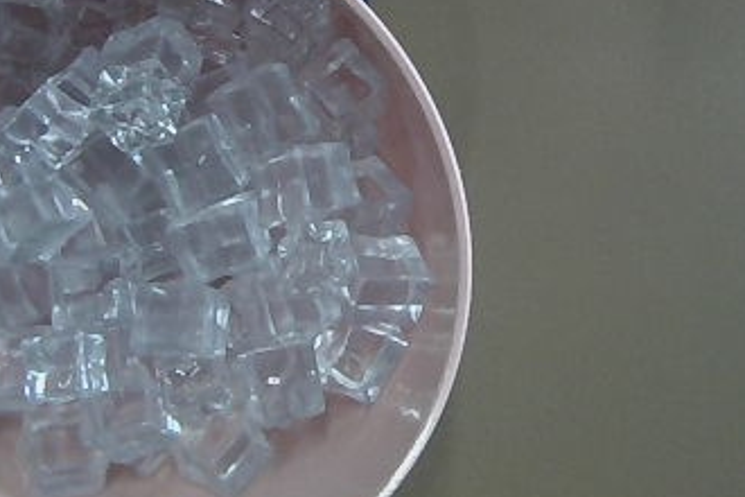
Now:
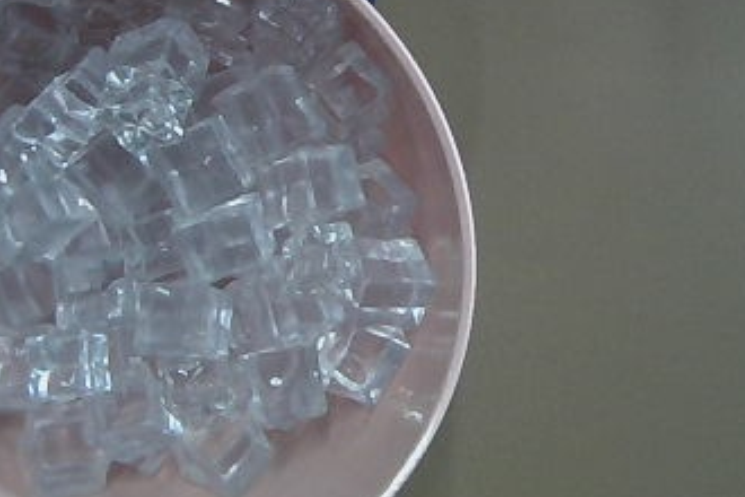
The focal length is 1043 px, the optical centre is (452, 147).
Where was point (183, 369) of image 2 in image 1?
[181, 369]
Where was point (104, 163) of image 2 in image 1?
[99, 163]
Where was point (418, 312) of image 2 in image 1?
[416, 310]
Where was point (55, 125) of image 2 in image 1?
[48, 126]
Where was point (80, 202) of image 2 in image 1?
[74, 202]
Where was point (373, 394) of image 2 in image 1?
[371, 392]
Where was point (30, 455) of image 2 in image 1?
[28, 456]
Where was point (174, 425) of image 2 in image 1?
[172, 425]
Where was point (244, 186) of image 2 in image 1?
[239, 185]
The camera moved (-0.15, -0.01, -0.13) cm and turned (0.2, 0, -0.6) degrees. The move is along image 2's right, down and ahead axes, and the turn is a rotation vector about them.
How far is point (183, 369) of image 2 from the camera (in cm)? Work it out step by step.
Match in image 1: (181, 369)
Lens distortion: small
Without the rotation = (181, 369) rotated by (-0.2, 0, 0.6) degrees = (178, 370)
Disparity in x = 178 - 183 = -5 px, too small to triangulate
Depth by eye: about 32.3 cm
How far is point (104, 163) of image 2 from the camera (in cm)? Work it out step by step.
Match in image 1: (99, 163)
Lens distortion: small
Without the rotation = (99, 163) rotated by (-0.2, 0, 0.6) degrees = (99, 163)
Disparity in x = 99 - 104 = -5 px, too small to triangulate
Depth by eye: about 30.7 cm
